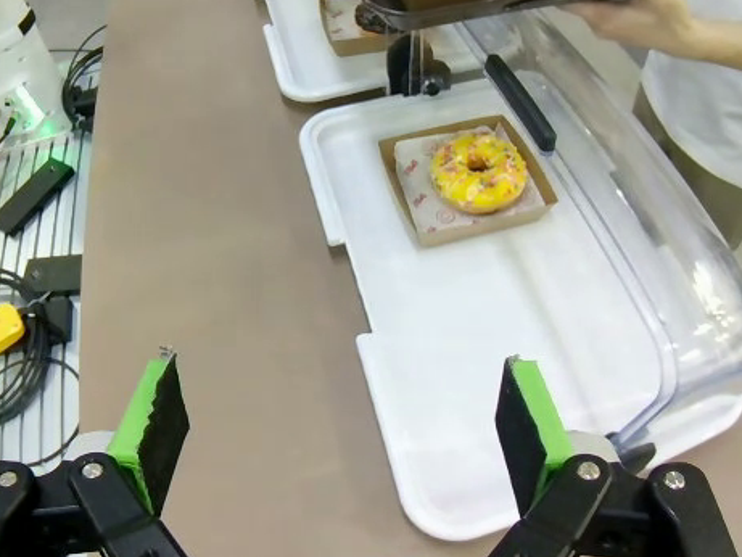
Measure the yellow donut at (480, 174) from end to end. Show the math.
Physical size ≈ 9.6 cm
Endpoints: (430, 173), (527, 173)
Size in the image = 527 - 430 = 97 px
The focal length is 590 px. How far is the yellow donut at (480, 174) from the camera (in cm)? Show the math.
Depth = focal length · physical size / size in the image = 590 · 9.6 / 97 = 58.4 cm
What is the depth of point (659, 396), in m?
0.272
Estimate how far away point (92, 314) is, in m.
0.549
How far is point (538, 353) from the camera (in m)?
0.460
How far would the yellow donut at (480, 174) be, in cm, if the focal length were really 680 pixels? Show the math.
Depth = focal length · physical size / size in the image = 680 · 9.6 / 97 = 67.3 cm
